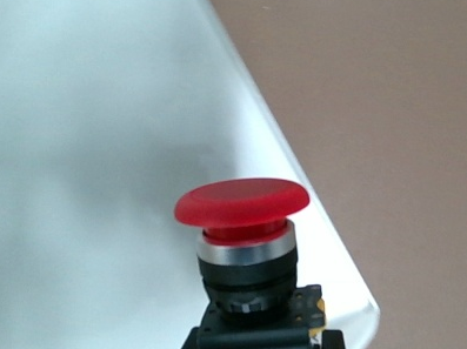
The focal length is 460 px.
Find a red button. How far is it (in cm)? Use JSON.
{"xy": [241, 203], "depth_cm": 13.1}
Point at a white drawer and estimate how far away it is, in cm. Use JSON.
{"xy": [62, 141], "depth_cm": 30.4}
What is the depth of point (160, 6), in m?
0.313
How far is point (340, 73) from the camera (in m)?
0.373
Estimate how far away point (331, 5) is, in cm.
37.0
